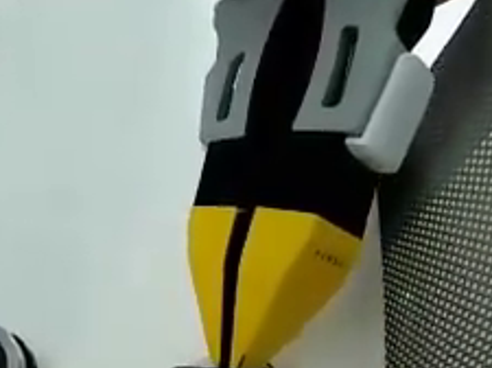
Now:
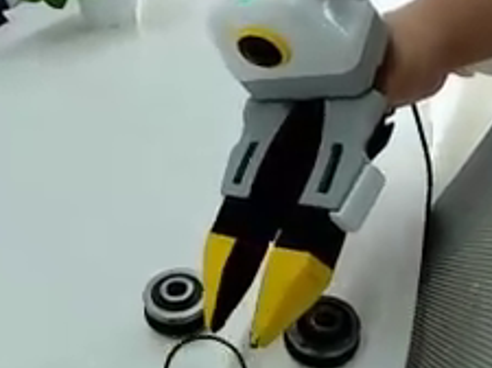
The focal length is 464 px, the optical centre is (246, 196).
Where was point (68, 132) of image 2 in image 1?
out of view
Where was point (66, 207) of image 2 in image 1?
out of view
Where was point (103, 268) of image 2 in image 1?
out of view
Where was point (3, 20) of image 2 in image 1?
out of view
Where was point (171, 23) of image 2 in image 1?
out of view
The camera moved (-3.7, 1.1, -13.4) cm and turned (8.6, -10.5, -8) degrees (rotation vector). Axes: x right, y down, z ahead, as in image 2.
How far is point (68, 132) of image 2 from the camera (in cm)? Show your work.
Same point in image 1: out of view, so can't triangulate
Depth ~ 49.6 cm
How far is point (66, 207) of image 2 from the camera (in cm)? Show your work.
Same point in image 1: out of view, so can't triangulate
Depth ~ 37.9 cm
